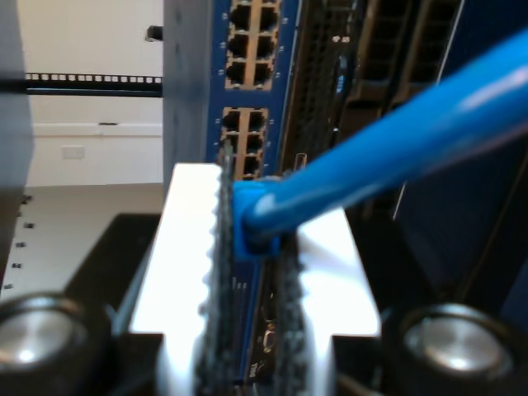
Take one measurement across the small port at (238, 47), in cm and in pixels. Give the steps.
Real span ≈ 1.1 cm
Endpoints: (238, 35), (238, 57)
Apparent span = 57 − 35 = 22 px
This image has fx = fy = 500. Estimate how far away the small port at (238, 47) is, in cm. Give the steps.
Distance from the camera = focal length × real span / apparent span = 500 × 1.1 / 22 = 25.0 cm
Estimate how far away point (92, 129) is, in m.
3.118
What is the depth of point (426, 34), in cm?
25.6
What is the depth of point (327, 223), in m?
0.091
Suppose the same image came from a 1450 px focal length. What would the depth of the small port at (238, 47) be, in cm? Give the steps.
Distance from the camera = focal length × real span / apparent span = 1450 × 1.1 / 22 = 72.5 cm
